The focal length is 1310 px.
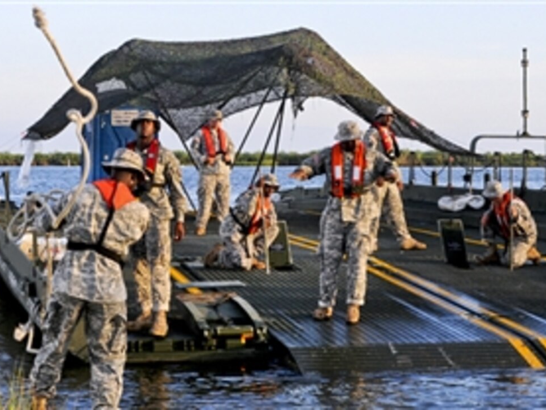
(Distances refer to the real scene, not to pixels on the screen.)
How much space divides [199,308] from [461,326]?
2591 mm

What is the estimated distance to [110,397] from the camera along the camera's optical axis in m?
8.80

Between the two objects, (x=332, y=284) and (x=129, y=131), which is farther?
(x=129, y=131)

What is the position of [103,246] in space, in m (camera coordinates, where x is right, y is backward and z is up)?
(-1.15, -8.84, -0.28)

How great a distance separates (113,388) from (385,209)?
357 inches

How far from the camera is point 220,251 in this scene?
15.7 m

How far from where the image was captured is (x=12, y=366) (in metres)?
12.2

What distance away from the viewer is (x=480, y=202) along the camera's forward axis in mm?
24063

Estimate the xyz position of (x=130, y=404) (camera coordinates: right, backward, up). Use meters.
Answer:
(-1.14, -10.43, -1.59)

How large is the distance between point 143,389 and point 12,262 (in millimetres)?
5147

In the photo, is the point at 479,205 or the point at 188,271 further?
the point at 479,205

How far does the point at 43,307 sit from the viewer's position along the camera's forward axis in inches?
459

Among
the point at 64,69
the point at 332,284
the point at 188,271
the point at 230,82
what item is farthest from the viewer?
the point at 230,82

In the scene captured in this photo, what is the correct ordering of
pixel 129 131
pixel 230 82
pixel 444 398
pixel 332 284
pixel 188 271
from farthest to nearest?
pixel 129 131 > pixel 230 82 > pixel 188 271 > pixel 332 284 > pixel 444 398

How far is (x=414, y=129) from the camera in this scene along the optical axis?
65.0 ft

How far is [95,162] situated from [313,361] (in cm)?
1254

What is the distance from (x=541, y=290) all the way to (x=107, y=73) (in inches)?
286

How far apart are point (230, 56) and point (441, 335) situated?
7.80 meters

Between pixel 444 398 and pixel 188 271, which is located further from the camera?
pixel 188 271

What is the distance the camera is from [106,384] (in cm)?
882

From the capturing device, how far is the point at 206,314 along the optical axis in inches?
496

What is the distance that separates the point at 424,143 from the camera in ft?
67.6

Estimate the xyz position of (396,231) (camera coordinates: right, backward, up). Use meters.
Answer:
(1.68, -17.75, -0.36)
